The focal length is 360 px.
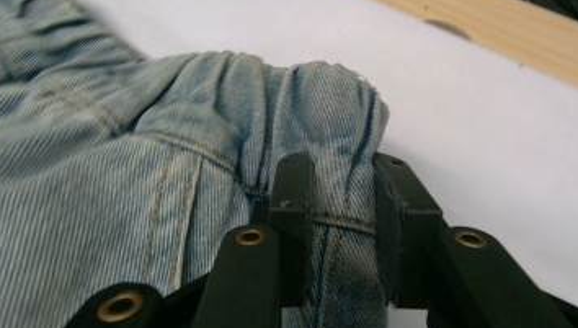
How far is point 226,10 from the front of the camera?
22.3 cm

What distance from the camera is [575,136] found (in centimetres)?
17.3

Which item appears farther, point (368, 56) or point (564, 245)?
point (368, 56)

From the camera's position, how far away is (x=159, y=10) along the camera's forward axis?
0.733 ft

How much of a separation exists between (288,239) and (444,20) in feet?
0.791

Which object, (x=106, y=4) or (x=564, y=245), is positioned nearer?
(x=564, y=245)

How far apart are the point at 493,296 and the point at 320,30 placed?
19.1 cm

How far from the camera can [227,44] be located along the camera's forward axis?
0.208 meters

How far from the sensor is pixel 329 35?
211 millimetres

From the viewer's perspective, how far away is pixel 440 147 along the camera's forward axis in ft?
0.561

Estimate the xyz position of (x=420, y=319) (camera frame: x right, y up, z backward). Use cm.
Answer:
(5.0, -5.9, -13.5)

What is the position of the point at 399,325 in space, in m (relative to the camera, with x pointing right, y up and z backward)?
(0.042, -0.061, -0.133)

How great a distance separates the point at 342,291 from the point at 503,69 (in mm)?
179

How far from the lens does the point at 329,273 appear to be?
8.5cm

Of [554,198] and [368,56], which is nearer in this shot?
[554,198]

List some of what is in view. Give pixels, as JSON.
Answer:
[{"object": "shorts", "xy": [82, 172]}]

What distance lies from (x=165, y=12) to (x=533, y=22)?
256 mm

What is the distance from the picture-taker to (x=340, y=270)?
86 mm
